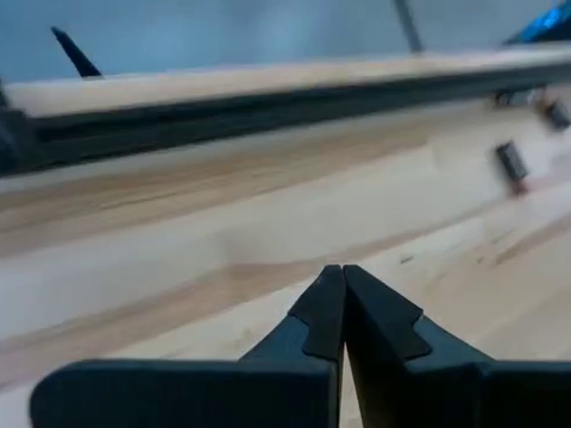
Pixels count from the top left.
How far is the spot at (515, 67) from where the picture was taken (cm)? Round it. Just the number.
34
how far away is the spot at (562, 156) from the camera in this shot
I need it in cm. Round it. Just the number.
36
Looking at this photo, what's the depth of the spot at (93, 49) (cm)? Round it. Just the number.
106
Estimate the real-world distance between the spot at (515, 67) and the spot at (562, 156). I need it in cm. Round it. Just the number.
10
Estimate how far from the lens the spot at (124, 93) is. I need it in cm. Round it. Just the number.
21
